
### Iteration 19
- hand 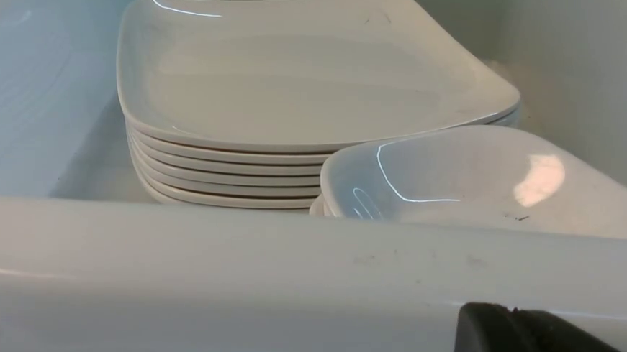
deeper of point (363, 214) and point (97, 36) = point (97, 36)
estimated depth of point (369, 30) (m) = 0.519
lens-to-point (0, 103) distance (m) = 0.349

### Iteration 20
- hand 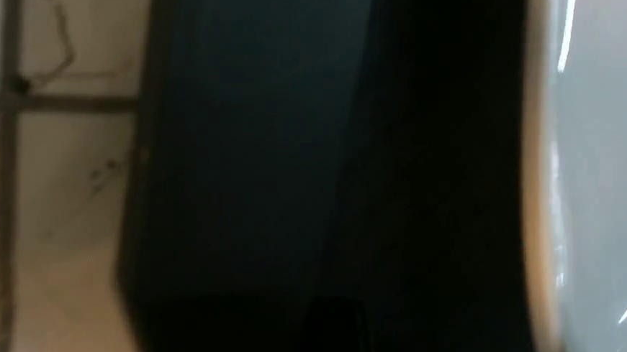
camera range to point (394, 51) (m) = 0.111

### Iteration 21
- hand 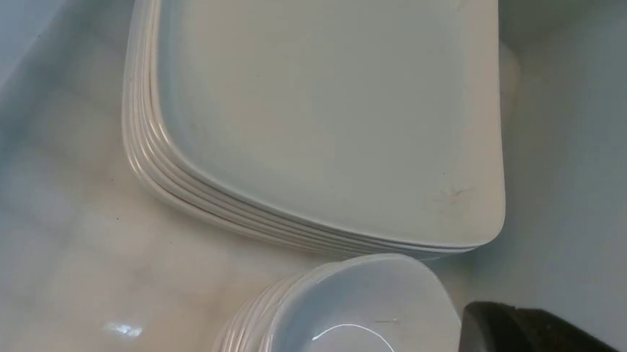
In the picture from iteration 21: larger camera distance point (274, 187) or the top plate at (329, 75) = top plate at (329, 75)
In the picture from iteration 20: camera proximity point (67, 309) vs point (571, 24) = point (67, 309)
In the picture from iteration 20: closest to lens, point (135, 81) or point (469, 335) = point (135, 81)
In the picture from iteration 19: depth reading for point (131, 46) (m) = 0.458
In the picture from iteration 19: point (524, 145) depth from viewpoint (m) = 0.320
